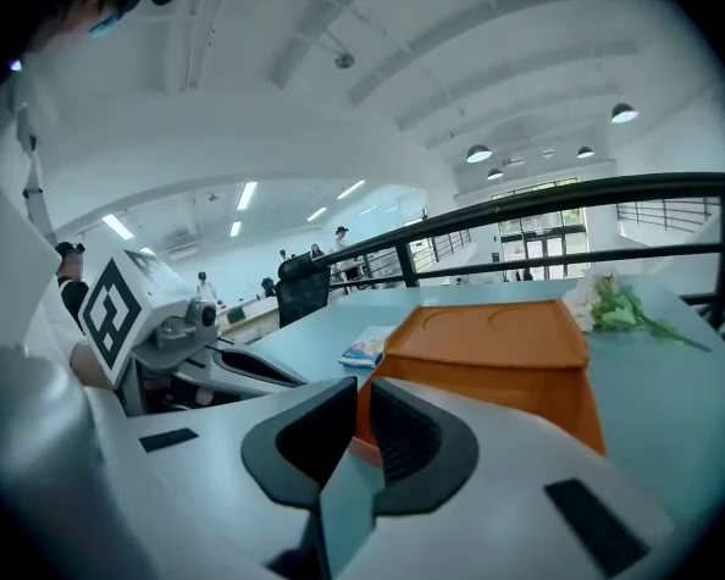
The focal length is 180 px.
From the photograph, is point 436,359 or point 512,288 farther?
point 512,288

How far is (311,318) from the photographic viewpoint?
0.798 meters

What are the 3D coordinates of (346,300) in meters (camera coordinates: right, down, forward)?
(-0.083, 0.055, 0.916)

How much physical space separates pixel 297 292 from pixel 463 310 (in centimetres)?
119.0

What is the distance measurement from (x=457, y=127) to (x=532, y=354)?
182.27 inches

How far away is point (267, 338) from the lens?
2.235 ft

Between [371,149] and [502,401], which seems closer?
[502,401]

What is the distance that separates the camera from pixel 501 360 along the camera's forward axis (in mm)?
162

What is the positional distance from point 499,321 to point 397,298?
1.570ft

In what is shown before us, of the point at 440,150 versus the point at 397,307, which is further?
the point at 440,150

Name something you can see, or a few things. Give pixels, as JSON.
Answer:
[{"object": "thin slit", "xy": [361, 390]}]

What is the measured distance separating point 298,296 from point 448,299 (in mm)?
1049

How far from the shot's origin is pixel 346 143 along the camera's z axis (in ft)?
9.113

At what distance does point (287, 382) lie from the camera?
0.132 metres

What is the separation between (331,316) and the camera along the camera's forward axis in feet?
2.404

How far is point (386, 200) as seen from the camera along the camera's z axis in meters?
4.564

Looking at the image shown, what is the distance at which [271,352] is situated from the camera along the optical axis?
0.537 m

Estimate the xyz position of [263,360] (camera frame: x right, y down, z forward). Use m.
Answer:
(-0.086, 0.061, 0.143)
